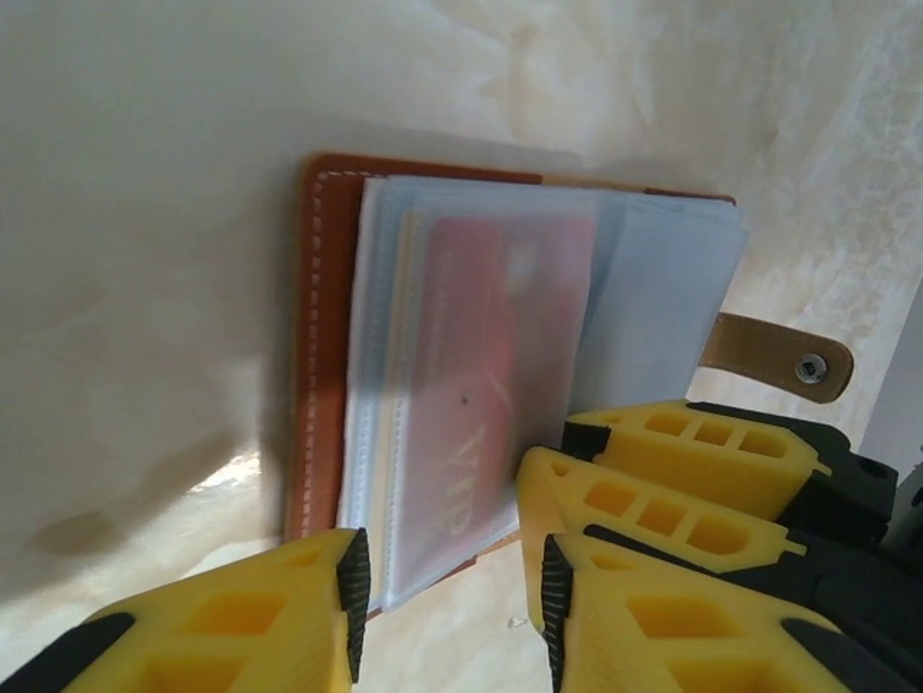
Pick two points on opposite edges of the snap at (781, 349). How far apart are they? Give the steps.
True size ≈ 2.0 cm
Edge pixels: (770, 385), (789, 328)
Apparent size = √((789 - 770)² + (385 - 328)²) = 60 px
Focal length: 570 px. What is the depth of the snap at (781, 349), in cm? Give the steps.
Distance from the camera = focal length × true size / apparent size = 570 × 2.0 / 60 = 19.0 cm
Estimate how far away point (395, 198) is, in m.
0.097
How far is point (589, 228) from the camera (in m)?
0.135
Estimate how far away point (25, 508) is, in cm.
8.2
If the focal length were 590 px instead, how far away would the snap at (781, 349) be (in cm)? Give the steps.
Distance from the camera = focal length × true size / apparent size = 590 × 2.0 / 60 = 19.7 cm
